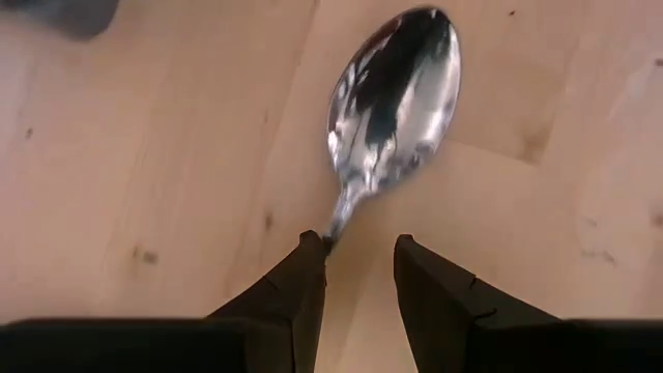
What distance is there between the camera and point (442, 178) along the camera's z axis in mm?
114

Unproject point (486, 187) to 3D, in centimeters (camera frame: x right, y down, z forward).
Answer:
(5.2, -0.1, 11.4)

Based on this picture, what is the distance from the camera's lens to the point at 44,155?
117 millimetres

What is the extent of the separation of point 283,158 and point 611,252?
0.380 feet

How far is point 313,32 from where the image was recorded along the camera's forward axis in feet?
0.380

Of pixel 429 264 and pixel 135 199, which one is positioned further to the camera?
pixel 135 199

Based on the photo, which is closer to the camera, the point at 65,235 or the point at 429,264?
the point at 429,264

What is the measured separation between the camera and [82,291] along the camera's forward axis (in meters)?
0.116

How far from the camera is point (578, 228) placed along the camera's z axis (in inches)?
4.44

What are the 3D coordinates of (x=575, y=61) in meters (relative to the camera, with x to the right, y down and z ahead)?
(0.082, -0.044, 0.114)

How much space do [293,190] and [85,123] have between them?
0.254 feet

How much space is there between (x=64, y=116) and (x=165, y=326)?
0.120 metres

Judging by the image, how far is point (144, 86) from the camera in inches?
4.60

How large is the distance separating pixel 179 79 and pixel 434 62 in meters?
0.086

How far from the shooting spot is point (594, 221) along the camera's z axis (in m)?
0.113

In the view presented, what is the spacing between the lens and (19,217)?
0.117m

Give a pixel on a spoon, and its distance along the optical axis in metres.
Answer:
(392, 98), 0.102 metres
